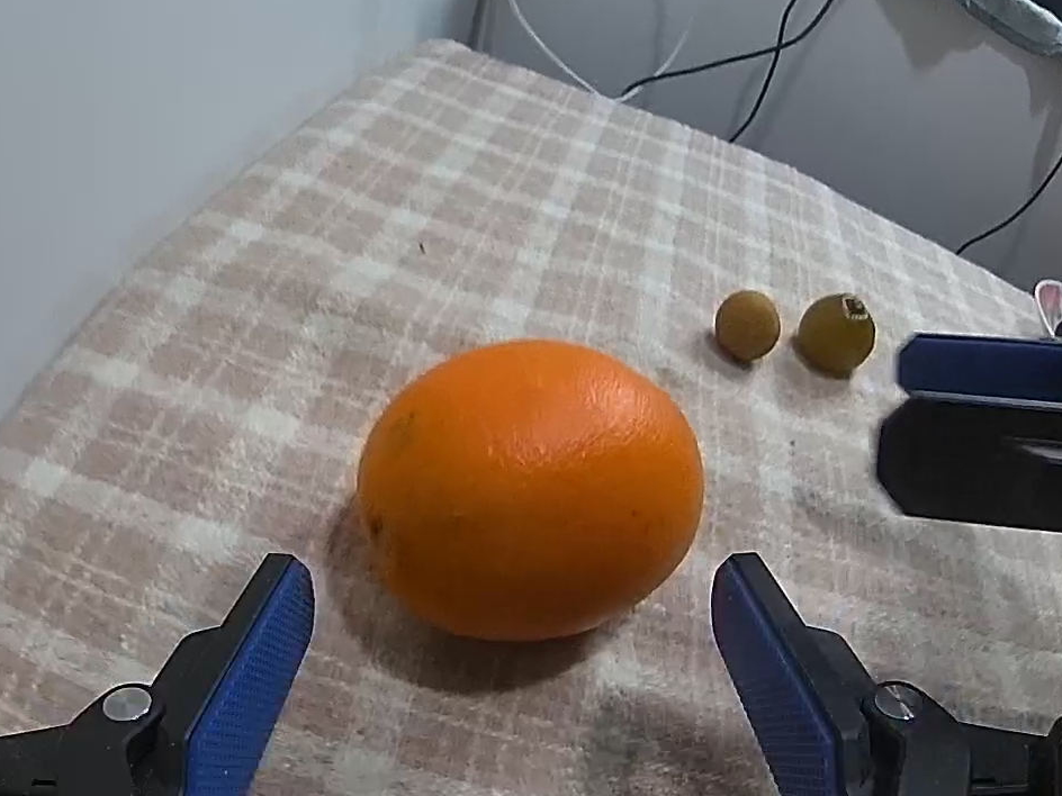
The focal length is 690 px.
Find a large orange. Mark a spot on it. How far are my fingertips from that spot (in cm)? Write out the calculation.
Where the fingertips would meet: pixel (512, 563), depth ≈ 13.1 cm
Large orange: pixel (529, 480), depth ≈ 11.8 cm
Forward = object depth − fingertip depth = 11.8 − 13.1 = -1.3 cm
Right of the fingertips ≈ 0.3 cm
Down from the fingertips ≈ -1.8 cm
Distance = √(forward² + right² + down²) = √((-1.3)² + 0.3² + (-1.8)²) = 2.2 cm
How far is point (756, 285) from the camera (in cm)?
29.7
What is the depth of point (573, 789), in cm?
12.9
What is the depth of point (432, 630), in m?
0.148
